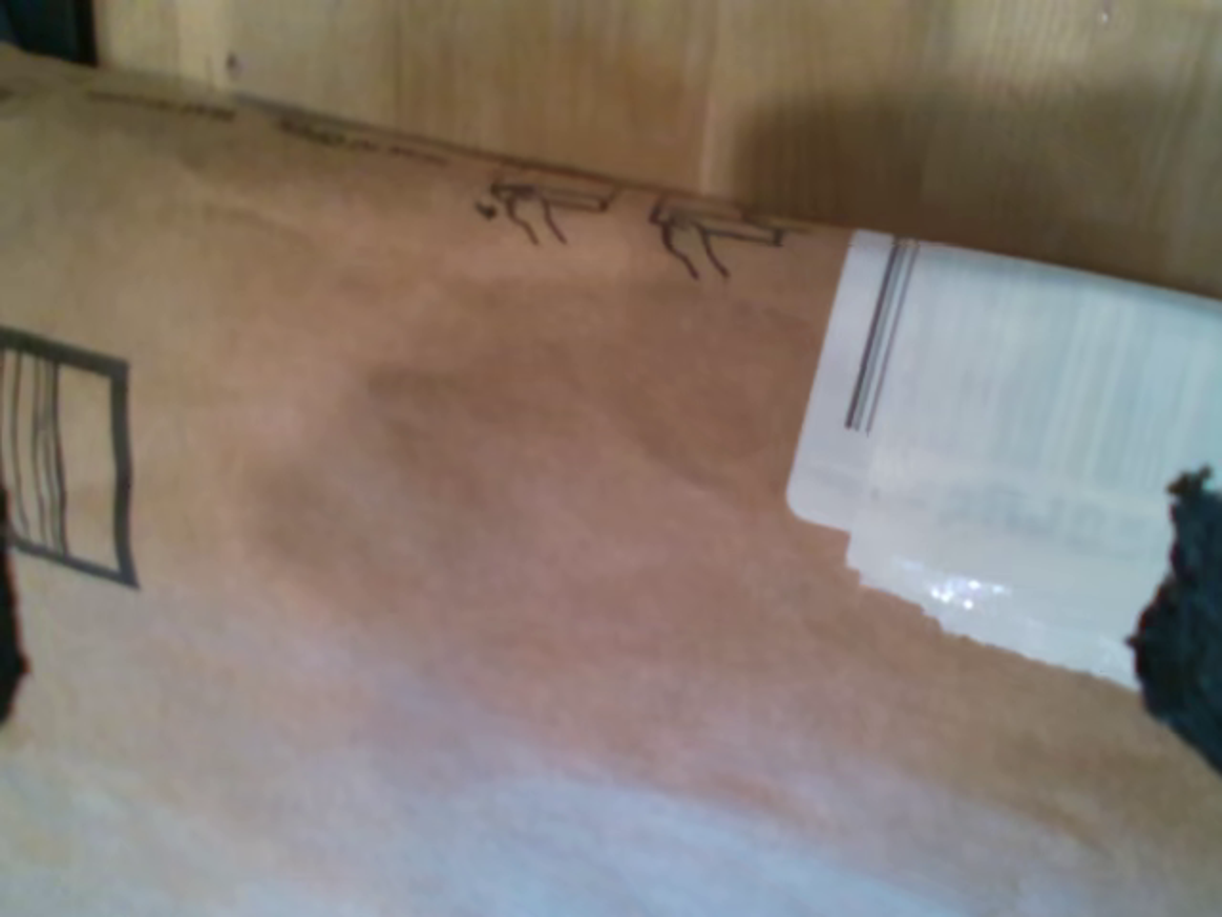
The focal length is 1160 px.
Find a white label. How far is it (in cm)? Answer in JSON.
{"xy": [993, 459], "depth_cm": 14.0}
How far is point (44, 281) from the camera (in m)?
0.174
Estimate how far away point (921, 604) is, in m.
0.147
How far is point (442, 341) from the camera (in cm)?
15.5
